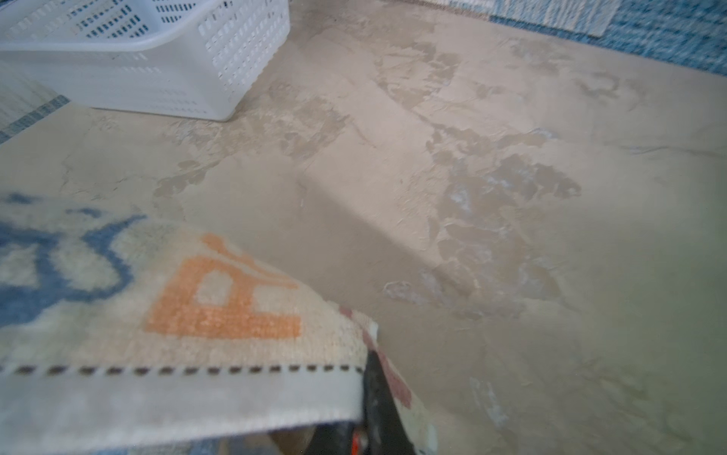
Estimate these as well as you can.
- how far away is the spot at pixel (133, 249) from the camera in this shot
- 80 mm
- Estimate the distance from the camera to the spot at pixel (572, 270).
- 173 mm
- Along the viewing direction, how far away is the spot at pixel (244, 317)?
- 76 mm
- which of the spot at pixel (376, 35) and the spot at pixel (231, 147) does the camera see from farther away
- The spot at pixel (376, 35)
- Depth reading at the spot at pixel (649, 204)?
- 186 mm
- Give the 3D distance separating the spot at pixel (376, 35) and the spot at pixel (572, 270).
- 346 mm
